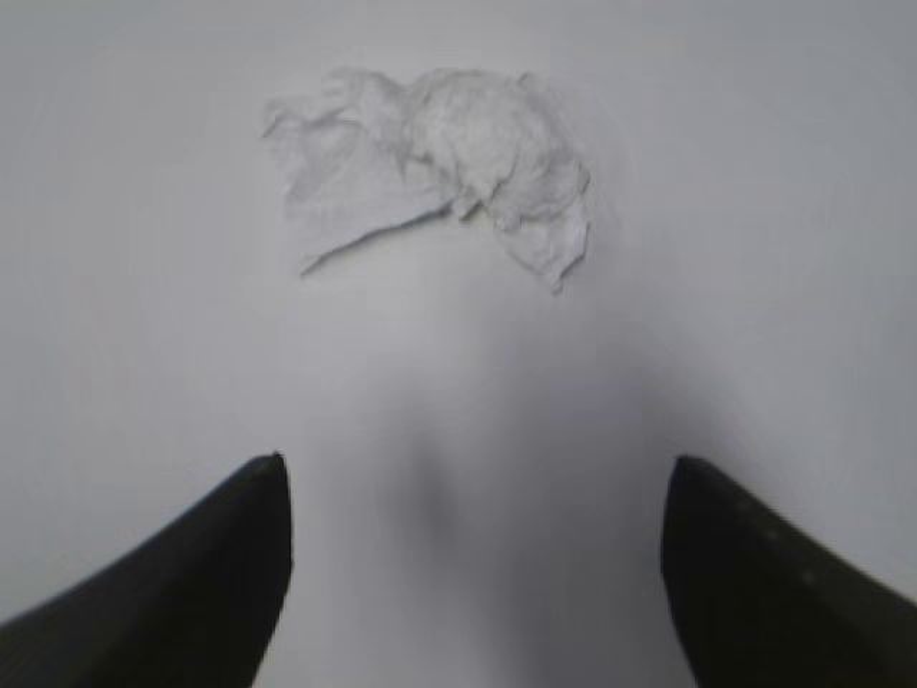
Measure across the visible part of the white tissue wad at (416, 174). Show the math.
True span ≈ 10.1 cm
Edges: (282, 166), (586, 186)
Apparent span = √((586 - 282)² + (186 - 166)²) = 305 px
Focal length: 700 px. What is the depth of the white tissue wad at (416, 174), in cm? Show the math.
Depth = focal length · true span / apparent span = 700 · 10.1 / 305 = 23.2 cm
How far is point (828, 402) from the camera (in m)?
0.226
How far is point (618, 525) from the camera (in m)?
0.228
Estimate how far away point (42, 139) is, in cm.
24.0
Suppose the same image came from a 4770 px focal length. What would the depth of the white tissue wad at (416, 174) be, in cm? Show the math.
Depth = focal length · true span / apparent span = 4770 · 10.1 / 305 = 158.0 cm
